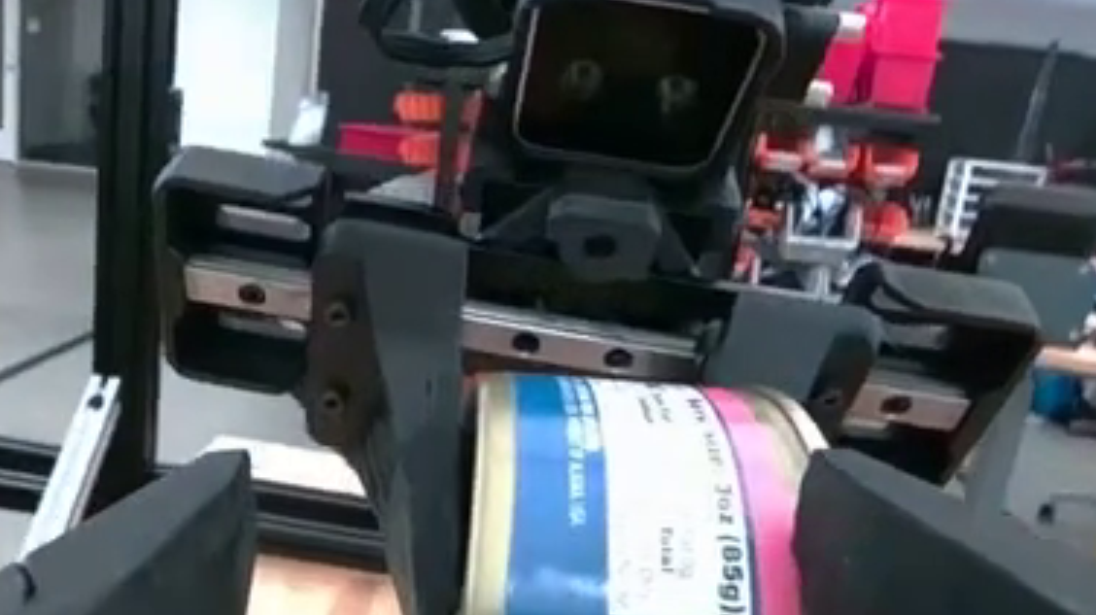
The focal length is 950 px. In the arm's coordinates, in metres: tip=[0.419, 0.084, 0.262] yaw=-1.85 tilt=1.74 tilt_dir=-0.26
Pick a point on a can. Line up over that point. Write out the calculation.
Can: pixel (666, 581)
Where the gripper would land: (510, 601)
Offset right in the image ≈ 0.018 m
Offset up in the image ≈ -0.001 m
Image right, in the arm's axes = (cos(yaw), sin(yaw)) = (cos(-1.85), sin(-1.85)) = (-0.276, -0.961)
Image up, in the arm's axes = (-sin(yaw), cos(yaw)) = (0.961, -0.276)
Move = offset right · image right + offset up · image up = 0.018 · (-0.276, -0.961) + (-0.001) · (0.961, -0.276) = (-0.006, -0.017) m
New position = tip + move = (0.419, 0.084) + (-0.006, -0.017) = (0.413, 0.067) m
Distance to move = √((-0.006)² + (-0.017)²) = 0.018 m
Lined up before moving (within 0.02 m)? 0.018 < 0.02, so yes
